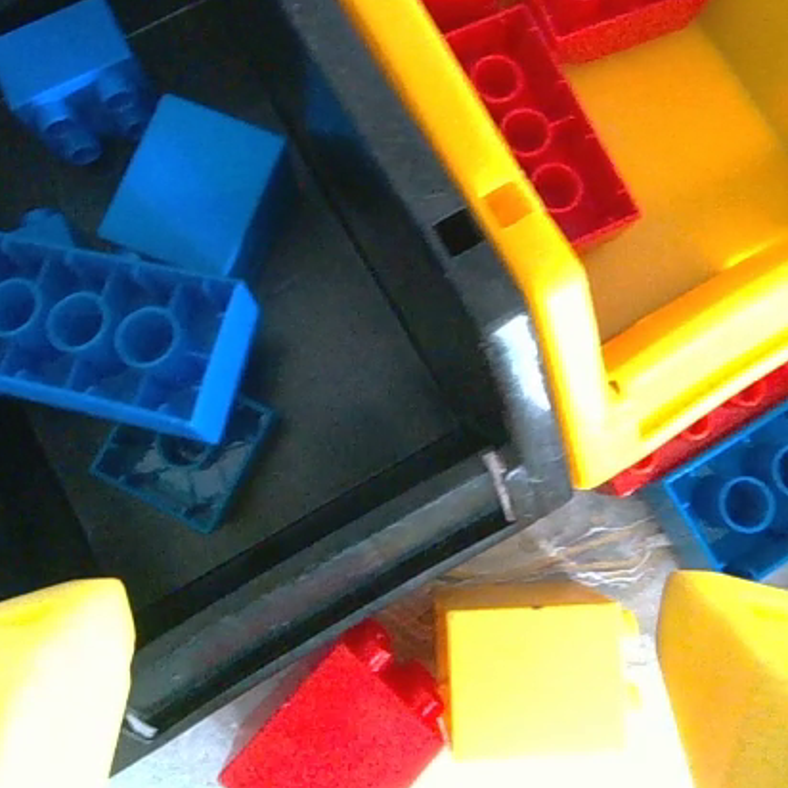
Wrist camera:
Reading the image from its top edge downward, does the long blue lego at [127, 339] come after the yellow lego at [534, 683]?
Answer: no
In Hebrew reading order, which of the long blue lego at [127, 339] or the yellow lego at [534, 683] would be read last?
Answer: the long blue lego
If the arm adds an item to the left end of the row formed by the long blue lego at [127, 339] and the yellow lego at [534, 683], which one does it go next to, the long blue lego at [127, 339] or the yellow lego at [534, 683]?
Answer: the long blue lego
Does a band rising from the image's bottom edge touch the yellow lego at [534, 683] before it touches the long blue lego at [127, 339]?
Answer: yes
